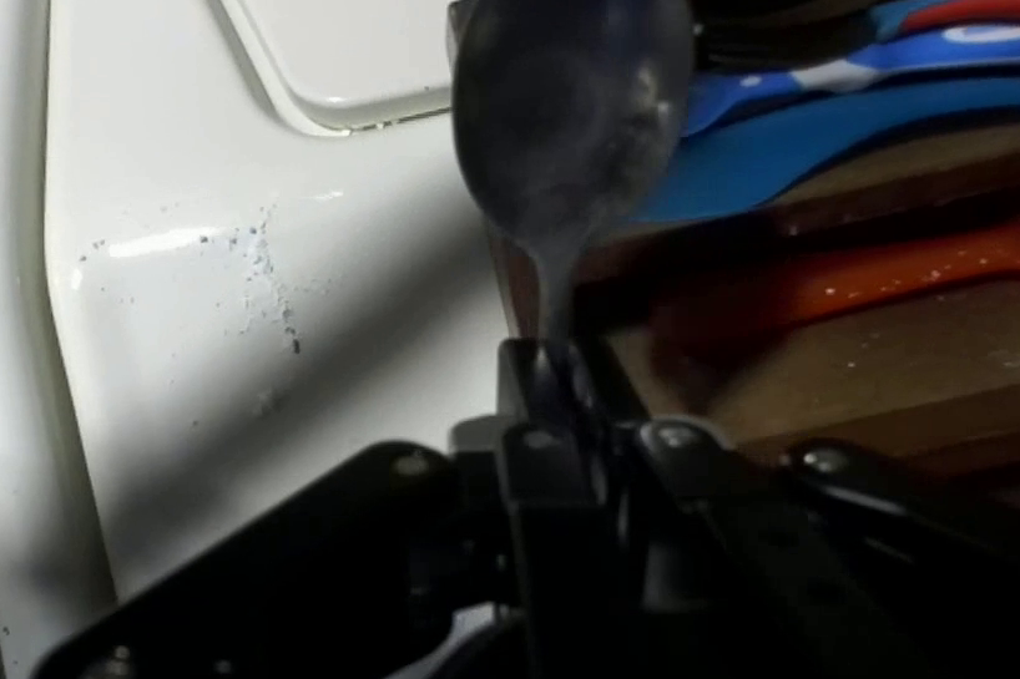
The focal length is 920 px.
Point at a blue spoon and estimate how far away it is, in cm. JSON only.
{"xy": [741, 163], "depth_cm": 26.3}
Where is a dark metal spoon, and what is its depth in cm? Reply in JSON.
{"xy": [574, 51], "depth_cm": 14.1}
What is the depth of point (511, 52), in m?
0.14
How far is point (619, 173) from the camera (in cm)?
15.0
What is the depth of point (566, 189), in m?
0.15
